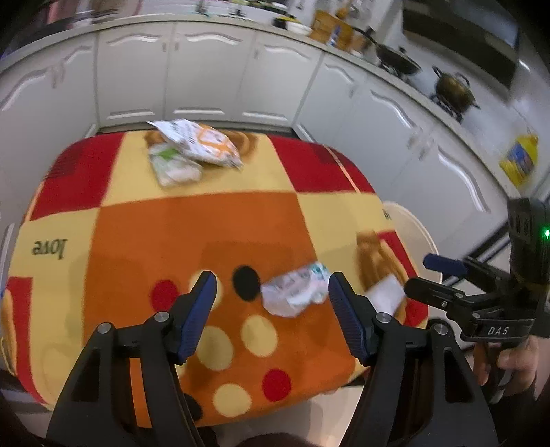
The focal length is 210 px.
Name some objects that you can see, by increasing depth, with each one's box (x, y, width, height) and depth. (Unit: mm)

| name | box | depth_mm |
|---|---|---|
| clear plastic packet | [261, 262, 69, 55] | 157 |
| white paper | [363, 274, 42, 42] | 179 |
| clear plastic packet | [149, 143, 53, 44] | 221 |
| clear plastic packet | [148, 119, 94, 48] | 252 |

